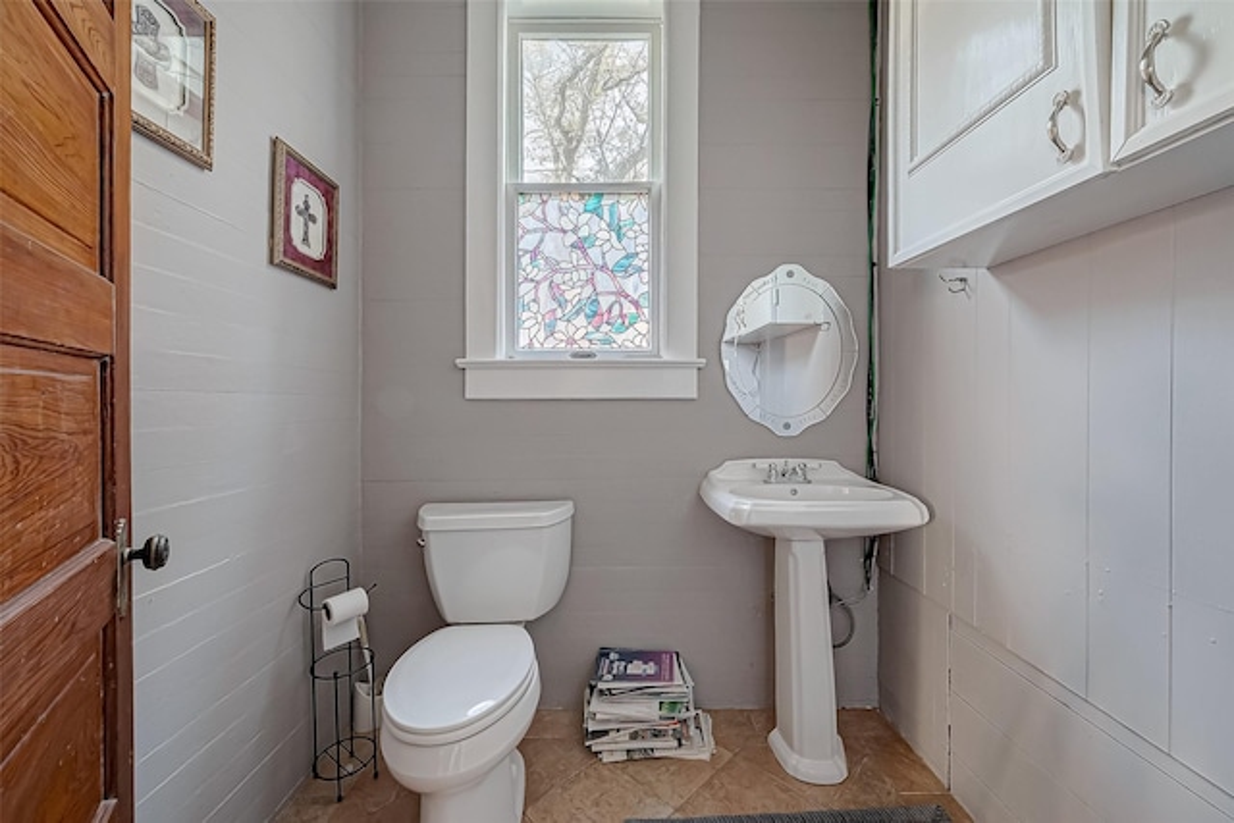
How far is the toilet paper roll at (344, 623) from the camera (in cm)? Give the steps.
Opposite edges: (363, 589), (324, 651)
True size ≈ 19.9 cm
Size in pixels = sqrt((363 - 324)^2 + (651 - 589)^2) = 73 px
Focal length ≈ 580 px
Depth = focal length * true size / size in pixels = 580 * 19.9 / 73 = 158.1 cm
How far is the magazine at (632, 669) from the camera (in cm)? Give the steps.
Opposite edges: (594, 667), (680, 668)
True size ≈ 27.1 cm
Size in pixels = sqrt((680 - 594)^2 + (668 - 667)^2) = 86 px
Depth = focal length * true size / size in pixels = 580 * 27.1 / 86 = 182.8 cm
